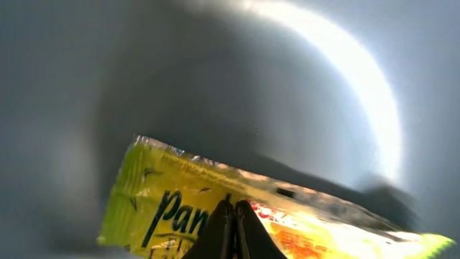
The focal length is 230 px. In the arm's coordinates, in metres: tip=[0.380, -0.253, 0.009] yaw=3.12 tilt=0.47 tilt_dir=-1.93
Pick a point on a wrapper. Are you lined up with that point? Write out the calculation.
Wrapper: pixel (172, 208)
Spot straight below the gripper: (224, 202)
Error right in the image ≈ -0.023 m
Error up in the image ≈ 0.000 m
Image right, in the arm's axes = (cos(yaw), sin(yaw)) = (cos(3.12), sin(3.12)) = (-1.000, 0.022)
Image up, in the arm's axes = (-sin(yaw), cos(yaw)) = (-0.022, -1.000)
Move = error right × image right + error up × image up = -0.023 × (-1.000, 0.022) + 0.000 × (-0.022, -1.000) = (0.023, -0.001) m
New position = tip + move = (0.380, -0.253) + (0.023, -0.001) = (0.403, -0.254) m
Length of the move = √(0.023² + (-0.001)²) = 0.023 m
Lined up (within 0.02 m)? 0.023 ≥ 0.02, so no
